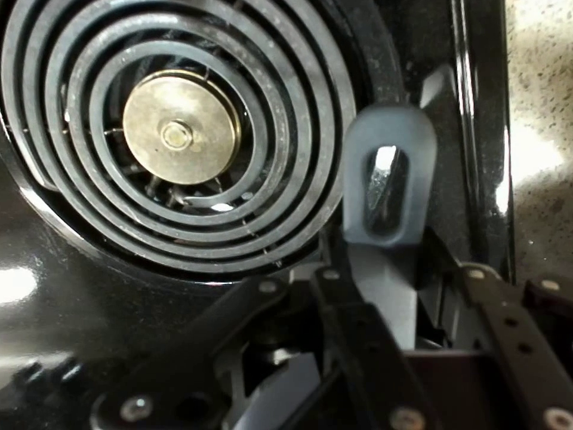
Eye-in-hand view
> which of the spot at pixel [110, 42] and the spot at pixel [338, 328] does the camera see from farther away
the spot at pixel [110, 42]
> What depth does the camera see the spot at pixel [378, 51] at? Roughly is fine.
8 inches
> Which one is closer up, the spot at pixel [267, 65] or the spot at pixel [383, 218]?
the spot at pixel [383, 218]
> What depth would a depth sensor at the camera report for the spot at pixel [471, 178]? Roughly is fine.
9 inches
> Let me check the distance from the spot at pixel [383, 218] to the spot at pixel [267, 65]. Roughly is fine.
4 inches
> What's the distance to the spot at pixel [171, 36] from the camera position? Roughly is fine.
9 inches
